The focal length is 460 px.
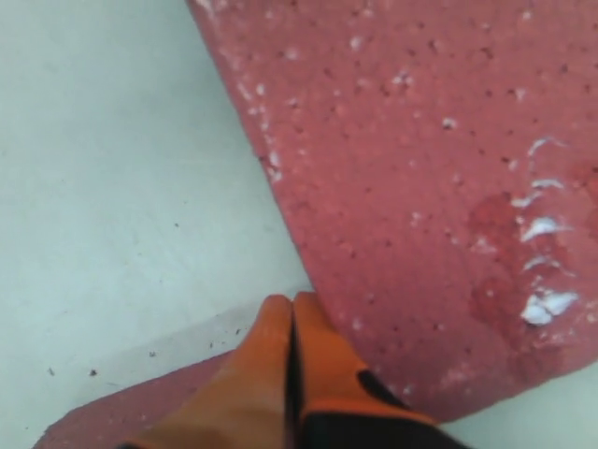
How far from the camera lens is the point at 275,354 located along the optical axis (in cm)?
8.5

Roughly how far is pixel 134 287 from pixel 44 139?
0.191ft

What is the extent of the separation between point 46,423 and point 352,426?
16.8cm

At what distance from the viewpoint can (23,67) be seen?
0.146m

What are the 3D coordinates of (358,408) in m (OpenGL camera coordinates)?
(0.009, -0.030, -0.069)

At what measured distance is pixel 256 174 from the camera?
155 millimetres

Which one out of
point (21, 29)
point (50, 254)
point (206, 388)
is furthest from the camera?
point (50, 254)

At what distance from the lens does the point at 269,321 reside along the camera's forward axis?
0.098m

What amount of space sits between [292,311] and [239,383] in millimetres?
30

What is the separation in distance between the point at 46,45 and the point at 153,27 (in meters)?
0.034

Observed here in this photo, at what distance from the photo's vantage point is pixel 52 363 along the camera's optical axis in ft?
0.573

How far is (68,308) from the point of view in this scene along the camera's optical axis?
0.553ft

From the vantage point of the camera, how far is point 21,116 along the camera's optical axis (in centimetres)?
15.0

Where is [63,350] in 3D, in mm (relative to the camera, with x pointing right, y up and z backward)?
(-87, -54, -173)

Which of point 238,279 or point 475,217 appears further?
point 238,279

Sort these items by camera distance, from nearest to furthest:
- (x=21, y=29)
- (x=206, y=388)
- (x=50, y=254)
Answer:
(x=206, y=388)
(x=21, y=29)
(x=50, y=254)

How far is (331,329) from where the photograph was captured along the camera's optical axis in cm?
9.5

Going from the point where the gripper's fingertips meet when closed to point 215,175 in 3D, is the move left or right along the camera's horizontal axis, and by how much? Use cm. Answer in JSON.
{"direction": "left", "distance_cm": 2.7}

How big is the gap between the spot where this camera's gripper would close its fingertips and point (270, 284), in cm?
4.7

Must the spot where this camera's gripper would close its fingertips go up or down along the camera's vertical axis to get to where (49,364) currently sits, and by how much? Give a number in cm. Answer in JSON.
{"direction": "down", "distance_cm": 2.8}

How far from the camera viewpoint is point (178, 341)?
17.2 centimetres

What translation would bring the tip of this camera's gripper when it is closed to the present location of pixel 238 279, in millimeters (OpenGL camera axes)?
(-21, 5, -45)

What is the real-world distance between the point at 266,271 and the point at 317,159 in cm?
8.2

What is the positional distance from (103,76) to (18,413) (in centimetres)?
13.5

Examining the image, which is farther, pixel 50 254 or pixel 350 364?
pixel 50 254

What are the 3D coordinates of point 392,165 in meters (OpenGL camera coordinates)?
(0.019, 0.008, -0.090)

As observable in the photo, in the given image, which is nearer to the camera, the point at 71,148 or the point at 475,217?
the point at 475,217
